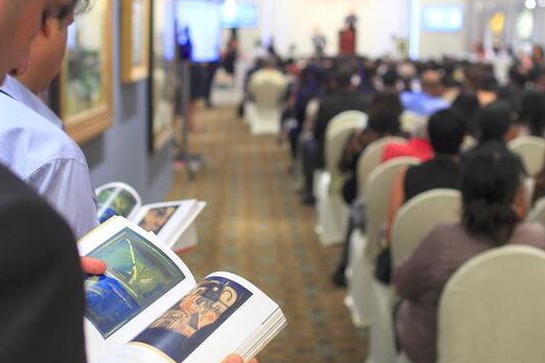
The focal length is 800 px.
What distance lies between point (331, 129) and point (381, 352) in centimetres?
272

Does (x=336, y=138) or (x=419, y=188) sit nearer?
(x=419, y=188)

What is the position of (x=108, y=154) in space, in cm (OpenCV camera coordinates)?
(-103, -17, 503)

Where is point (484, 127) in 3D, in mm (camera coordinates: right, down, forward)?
(1153, -293, 4306)

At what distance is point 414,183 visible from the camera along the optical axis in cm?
365

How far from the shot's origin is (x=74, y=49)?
13.1 feet

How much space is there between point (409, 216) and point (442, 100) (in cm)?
414

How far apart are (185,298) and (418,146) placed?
3.45m

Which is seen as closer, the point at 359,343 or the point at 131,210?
the point at 131,210

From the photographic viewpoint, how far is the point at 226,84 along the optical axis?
720 inches

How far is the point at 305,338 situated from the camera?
4367 mm

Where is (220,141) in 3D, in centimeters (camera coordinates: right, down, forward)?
(-78, -59, 1188)

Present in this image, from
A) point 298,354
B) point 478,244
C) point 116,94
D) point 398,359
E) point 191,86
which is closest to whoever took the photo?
point 478,244

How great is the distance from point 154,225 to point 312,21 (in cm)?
2206

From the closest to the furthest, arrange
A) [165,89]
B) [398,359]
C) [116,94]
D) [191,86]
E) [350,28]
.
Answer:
[398,359], [116,94], [165,89], [191,86], [350,28]

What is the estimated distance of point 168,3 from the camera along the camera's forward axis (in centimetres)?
755

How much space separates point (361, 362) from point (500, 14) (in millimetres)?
20244

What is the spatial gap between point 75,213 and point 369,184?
2788 millimetres

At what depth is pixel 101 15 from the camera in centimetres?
458

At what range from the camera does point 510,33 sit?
2187 centimetres

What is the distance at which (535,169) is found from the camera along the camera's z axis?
4923mm

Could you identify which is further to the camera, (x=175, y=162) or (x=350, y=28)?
(x=350, y=28)

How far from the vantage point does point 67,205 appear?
1392 millimetres
